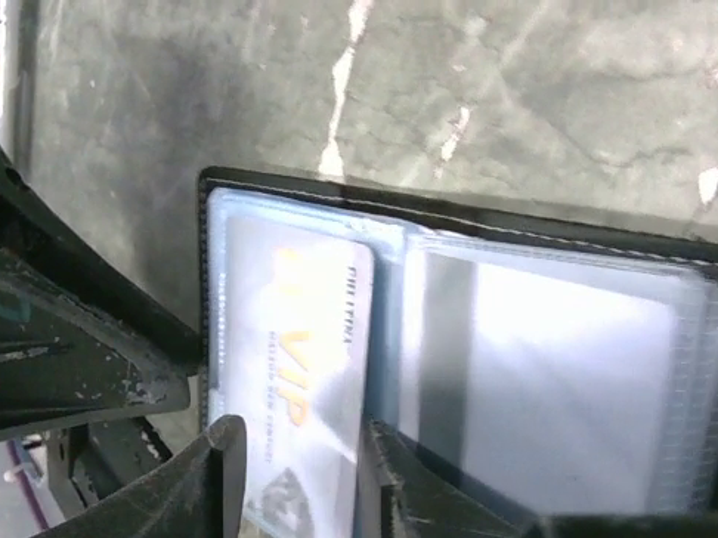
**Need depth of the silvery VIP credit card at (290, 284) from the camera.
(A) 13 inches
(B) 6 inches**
B

